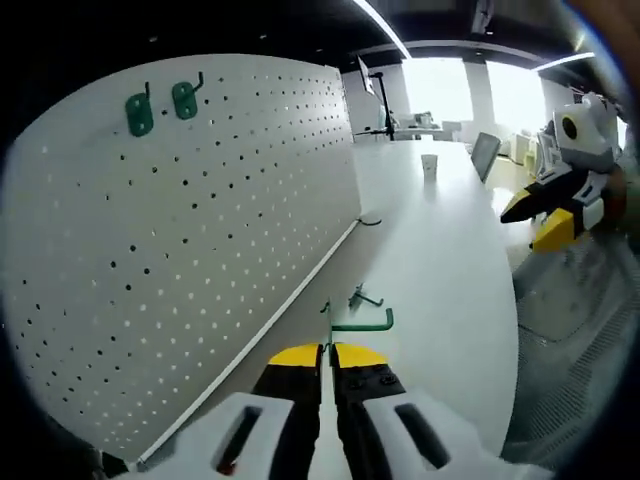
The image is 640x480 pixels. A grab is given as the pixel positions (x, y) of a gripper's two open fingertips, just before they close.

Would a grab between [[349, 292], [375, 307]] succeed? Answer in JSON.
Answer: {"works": true}

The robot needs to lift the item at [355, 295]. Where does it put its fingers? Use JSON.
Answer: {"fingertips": [[349, 293], [372, 309]]}

